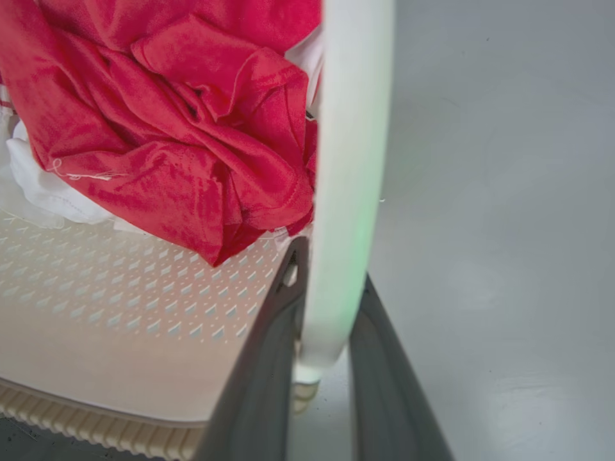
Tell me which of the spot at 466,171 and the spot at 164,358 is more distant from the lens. spot at 466,171
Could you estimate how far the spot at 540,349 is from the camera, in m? 0.255
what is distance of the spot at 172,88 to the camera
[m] 0.188
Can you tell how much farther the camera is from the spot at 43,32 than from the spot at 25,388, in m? 0.040
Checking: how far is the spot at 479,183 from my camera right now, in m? 0.222
